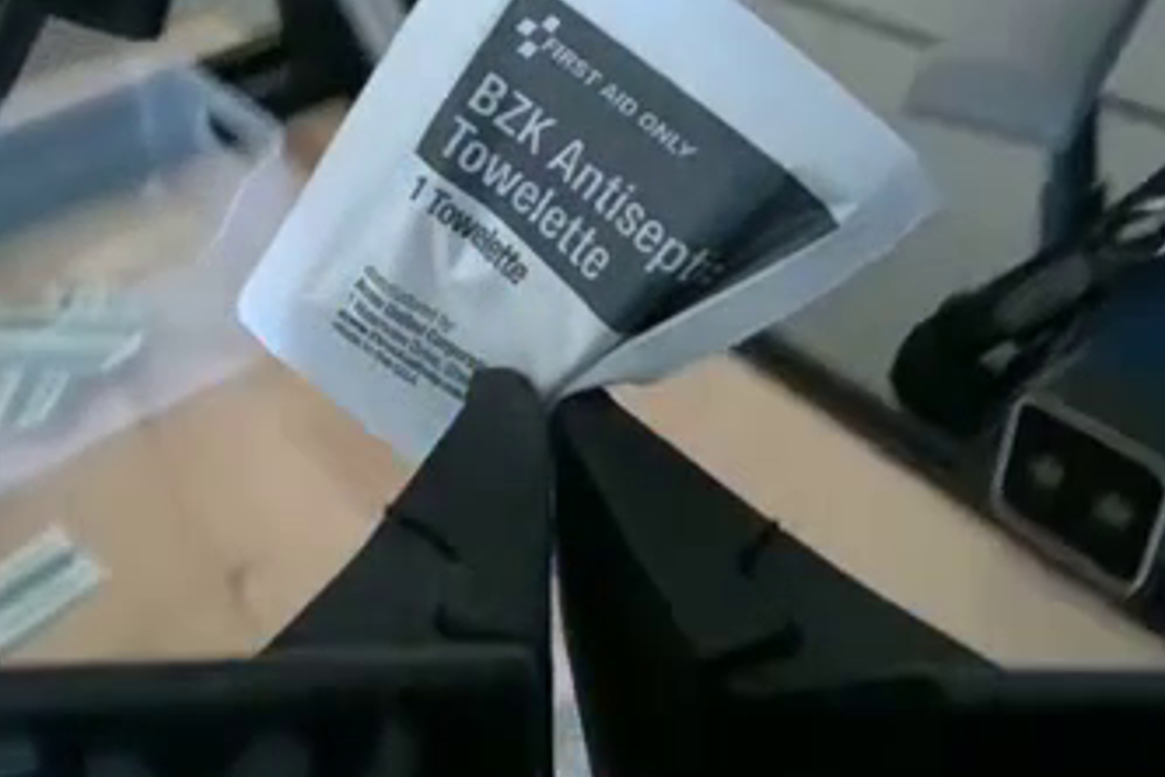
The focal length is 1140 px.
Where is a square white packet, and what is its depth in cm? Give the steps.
Position in the image: (606, 183)
Edges: (392, 443), (743, 7)
Span in pixels = sqrt((743 - 392)^2 + (443 - 7)^2) = 560 px
Physical span ≈ 5.3 cm
Depth = focal length * physical span / span in pixels = 1140 * 5.3 / 560 = 10.8 cm
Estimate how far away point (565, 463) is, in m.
0.090
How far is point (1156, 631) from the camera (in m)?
0.288
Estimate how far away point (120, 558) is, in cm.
36.0
